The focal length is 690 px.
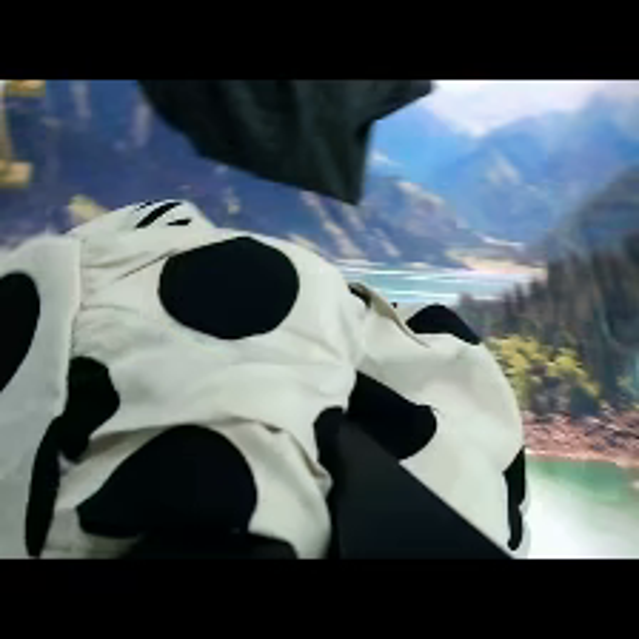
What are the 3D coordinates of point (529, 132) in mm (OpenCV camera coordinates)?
(273, -234, 807)

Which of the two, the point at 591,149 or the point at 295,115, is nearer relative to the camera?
the point at 295,115

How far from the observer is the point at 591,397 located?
66.6 centimetres

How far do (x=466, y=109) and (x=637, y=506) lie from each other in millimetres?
466

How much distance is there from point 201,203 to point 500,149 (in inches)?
14.40

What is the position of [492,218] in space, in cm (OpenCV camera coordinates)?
(20.9, -12.2, 73.8)

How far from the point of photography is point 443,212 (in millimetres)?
722

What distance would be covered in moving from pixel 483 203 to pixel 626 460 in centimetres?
29.9

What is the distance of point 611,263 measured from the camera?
2.437ft

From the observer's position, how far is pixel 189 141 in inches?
24.97

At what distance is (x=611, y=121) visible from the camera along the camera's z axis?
0.847 meters

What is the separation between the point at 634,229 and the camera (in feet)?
2.562

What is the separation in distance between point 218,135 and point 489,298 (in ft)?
0.999

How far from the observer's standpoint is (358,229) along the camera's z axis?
26.82 inches

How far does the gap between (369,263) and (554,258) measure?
21.5 cm

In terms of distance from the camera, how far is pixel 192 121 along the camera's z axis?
0.619m

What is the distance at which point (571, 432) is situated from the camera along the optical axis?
25.55 inches

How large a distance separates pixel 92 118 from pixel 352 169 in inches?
9.81

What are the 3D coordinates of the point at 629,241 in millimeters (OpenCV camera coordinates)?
(372, -101, 769)
